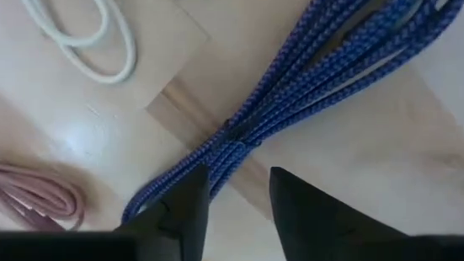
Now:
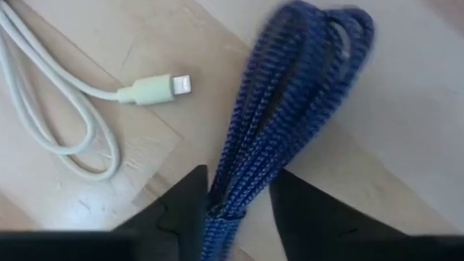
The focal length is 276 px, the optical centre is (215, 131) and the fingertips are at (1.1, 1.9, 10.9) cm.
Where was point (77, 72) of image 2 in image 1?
out of view
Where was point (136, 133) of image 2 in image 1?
[156, 29]
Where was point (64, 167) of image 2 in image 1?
[68, 62]
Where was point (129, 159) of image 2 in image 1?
[146, 60]
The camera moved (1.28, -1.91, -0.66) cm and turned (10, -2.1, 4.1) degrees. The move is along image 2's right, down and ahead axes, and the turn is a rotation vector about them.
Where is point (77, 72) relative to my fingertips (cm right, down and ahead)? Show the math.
Same point in image 1: out of view, so can't triangulate
Depth by eye: about 11.2 cm
Right of the camera = (x - centre x) * depth / focal length = (77 - 215) * 11.2 / 276 = -5.6 cm
Down from the camera = (y - centre y) * depth / focal length = (72 - 131) * 11.2 / 276 = -2.4 cm
From the fingertips = (right, down, depth) - fingertips = (-5.6, -2.4, 11.2) - (1.1, 1.9, 10.9) = (-6.7, -4.3, 0.3) cm
Is that point where the fingertips would close? no
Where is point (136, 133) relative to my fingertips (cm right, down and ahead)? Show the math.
Same point in image 1: (156, 29)
Lens distortion: small
With the camera's turn undone = (156, 29) rotated by (-10, 2.1, -4.1) degrees = (164, 85)
Shift in y = 85 - 133 = -48 px
Pixels from centre = 85 - 131 = -46 px
Depth = (focal length * move down - pixels from centre * move ahead) / shift = (276 * (-1.91) - (-46) * (-0.66)) / (-48) = (-527.16 - 30.36) / (-48) = -557.52 / (-48) = 11.6 cm
Right of the camera = (x - centre x) * depth / focal length = (136 - 215) * 11.6 / 276 = -3.3 cm
Down from the camera = (y - centre y) * depth / focal length = (133 - 131) * 11.6 / 276 = 0.1 cm
From the fingertips = (right, down, depth) - fingertips = (-3.3, 0.1, 11.6) - (1.1, 1.9, 10.9) = (-4.4, -1.8, 0.7) cm
Is that point where the fingertips would close? maybe
